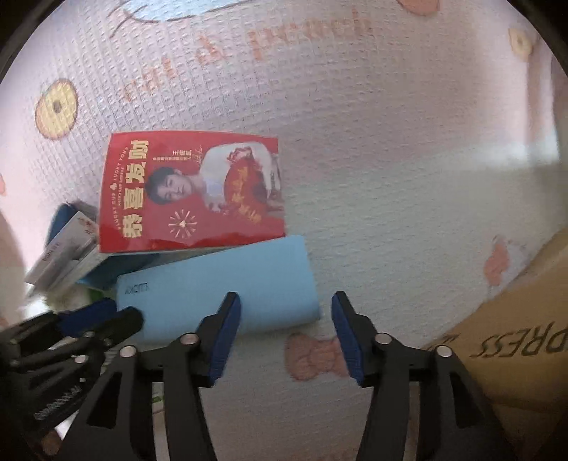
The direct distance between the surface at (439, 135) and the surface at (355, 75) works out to 13.9 centimeters.
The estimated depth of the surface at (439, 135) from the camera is 20.9 centimeters.
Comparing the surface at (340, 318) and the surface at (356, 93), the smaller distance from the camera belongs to the surface at (340, 318).
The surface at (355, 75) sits 16.6 centimeters from the camera.
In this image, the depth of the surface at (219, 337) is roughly 8.1 centimeters.
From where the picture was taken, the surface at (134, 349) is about 6.1 centimeters away.
